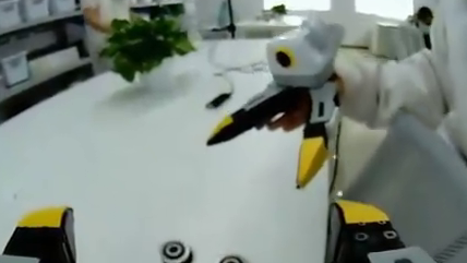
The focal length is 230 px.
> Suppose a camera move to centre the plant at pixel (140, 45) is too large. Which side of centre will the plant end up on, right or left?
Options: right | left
right
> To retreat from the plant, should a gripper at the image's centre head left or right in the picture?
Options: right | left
right
